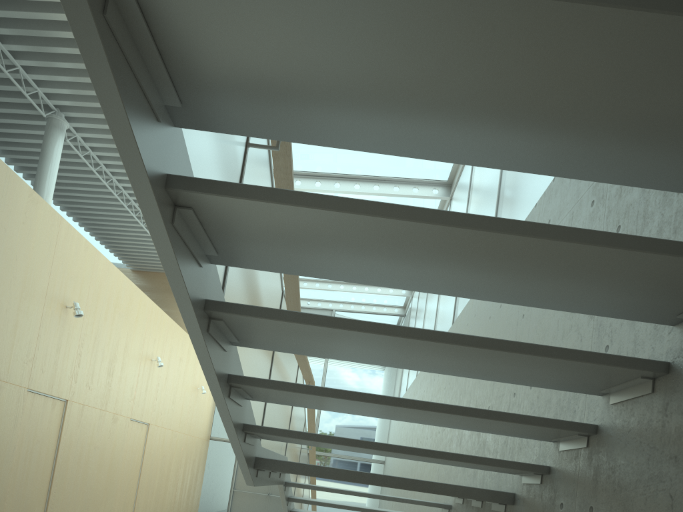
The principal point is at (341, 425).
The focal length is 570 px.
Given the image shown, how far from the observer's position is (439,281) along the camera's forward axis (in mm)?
1728

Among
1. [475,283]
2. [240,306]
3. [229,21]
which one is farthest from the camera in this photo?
[240,306]

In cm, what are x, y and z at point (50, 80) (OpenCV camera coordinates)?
(-310, -368, 603)

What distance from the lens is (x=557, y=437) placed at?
2558 mm

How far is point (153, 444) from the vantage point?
427 inches

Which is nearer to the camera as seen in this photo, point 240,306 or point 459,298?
point 240,306

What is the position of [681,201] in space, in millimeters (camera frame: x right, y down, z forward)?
(1132, -748, 1887)

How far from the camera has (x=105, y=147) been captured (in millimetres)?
7323

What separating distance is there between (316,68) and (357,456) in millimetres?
14062

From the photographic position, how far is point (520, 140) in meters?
1.25

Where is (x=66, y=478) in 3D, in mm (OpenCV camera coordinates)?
(-3707, 712, 7634)

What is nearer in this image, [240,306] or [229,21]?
[229,21]

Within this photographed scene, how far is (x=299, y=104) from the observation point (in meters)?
1.24

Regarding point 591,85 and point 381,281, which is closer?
point 591,85

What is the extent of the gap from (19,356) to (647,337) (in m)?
6.26

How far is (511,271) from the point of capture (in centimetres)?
158

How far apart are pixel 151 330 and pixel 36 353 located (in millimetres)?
3527

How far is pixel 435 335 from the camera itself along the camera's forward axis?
1831mm

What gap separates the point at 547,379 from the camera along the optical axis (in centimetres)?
213

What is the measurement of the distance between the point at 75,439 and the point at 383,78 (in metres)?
7.64

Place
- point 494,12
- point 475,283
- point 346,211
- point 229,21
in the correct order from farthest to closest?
point 475,283 > point 346,211 > point 229,21 > point 494,12

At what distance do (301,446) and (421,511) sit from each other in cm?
169

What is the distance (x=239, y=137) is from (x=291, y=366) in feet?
8.37
